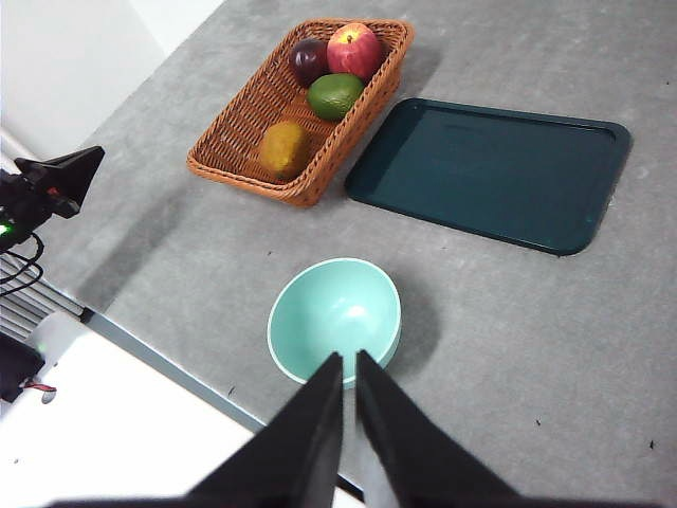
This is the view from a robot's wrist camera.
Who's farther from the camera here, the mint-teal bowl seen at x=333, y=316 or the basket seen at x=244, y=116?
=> The basket
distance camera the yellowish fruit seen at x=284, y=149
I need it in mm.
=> 547 mm
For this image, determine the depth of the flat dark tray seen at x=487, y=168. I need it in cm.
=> 50 cm
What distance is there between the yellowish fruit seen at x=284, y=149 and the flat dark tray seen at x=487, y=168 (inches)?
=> 9 in
